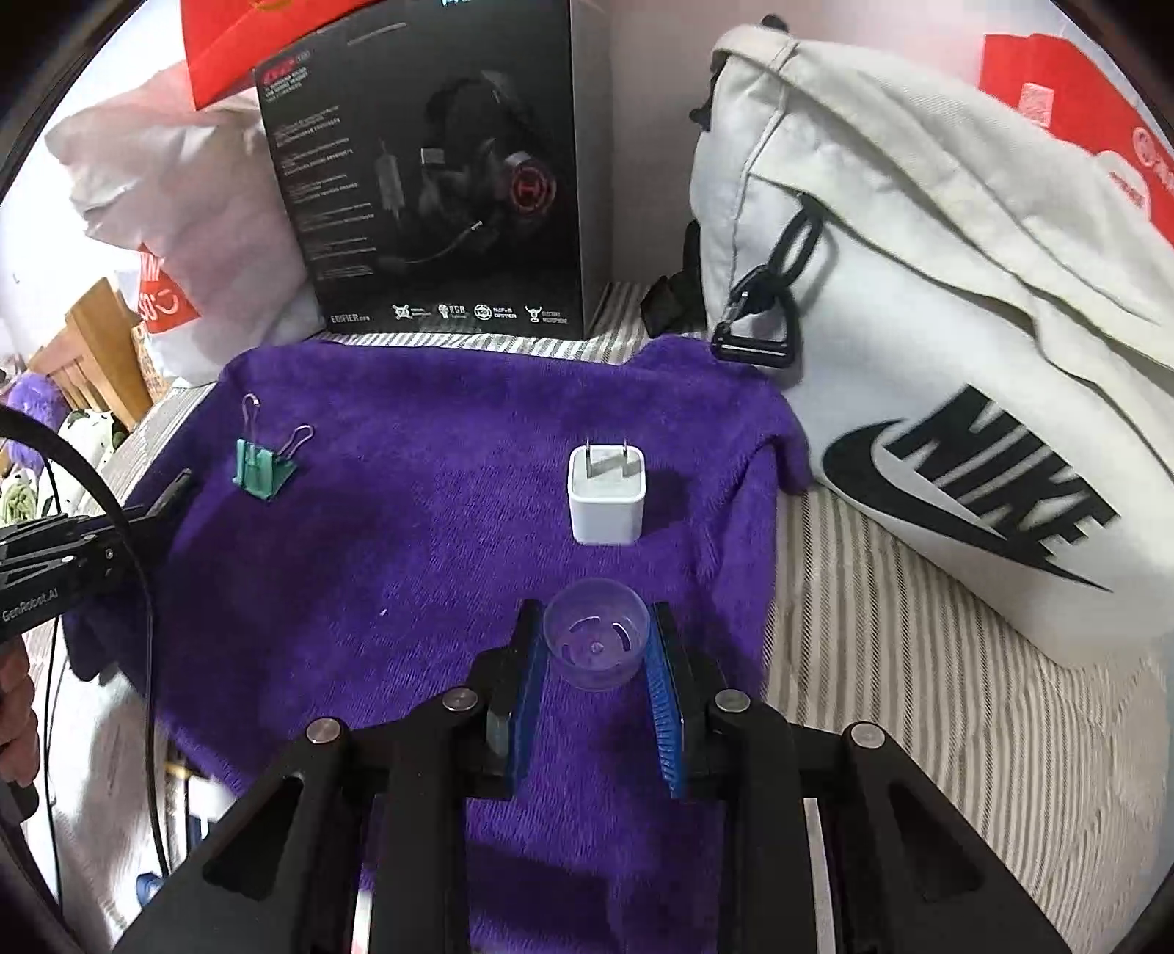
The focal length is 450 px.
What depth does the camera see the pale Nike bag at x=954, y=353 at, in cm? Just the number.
10.4
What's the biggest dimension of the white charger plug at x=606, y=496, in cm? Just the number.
3.8
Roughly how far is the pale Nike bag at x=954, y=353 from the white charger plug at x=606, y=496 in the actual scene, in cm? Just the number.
13.0
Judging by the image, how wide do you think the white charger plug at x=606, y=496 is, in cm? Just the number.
2.7
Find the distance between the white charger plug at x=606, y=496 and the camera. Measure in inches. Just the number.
6.1
